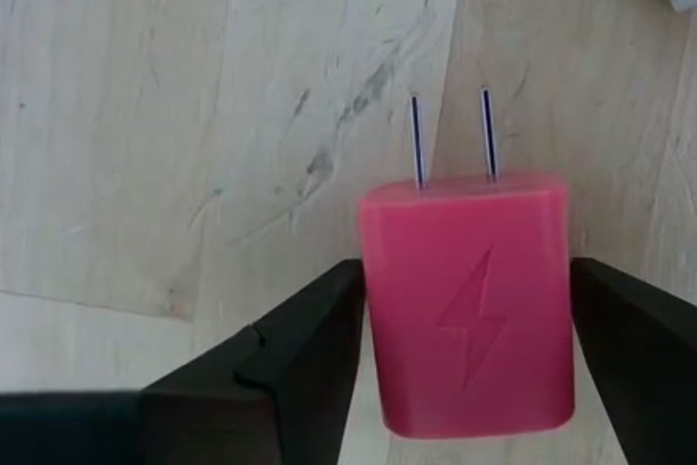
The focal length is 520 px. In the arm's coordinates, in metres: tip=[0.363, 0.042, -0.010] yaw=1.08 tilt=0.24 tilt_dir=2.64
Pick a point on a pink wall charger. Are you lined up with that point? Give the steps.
Pink wall charger: at (469, 311)
Where the gripper would land: (466, 275)
Offset right in the image ≈ -0.001 m
Offset up in the image ≈ 0.000 m
Image right, in the arm's axes = (cos(yaw), sin(yaw)) = (cos(1.08), sin(1.08)) = (0.471, 0.882)
Image up, in the arm's axes = (-sin(yaw), cos(yaw)) = (-0.882, 0.471)
Move = offset right × image right + offset up × image up = -0.001 × (0.471, 0.882) + 0.000 × (-0.882, 0.471) = (0.000, -0.001) m
Goal = tip + move = (0.363, 0.042) + (0.000, -0.001) = (0.363, 0.041) m
Distance to move = √(0.000² + (-0.001)²) = 0.001 m
Lined up (within 0.02 m)? 0.001 < 0.02, so yes
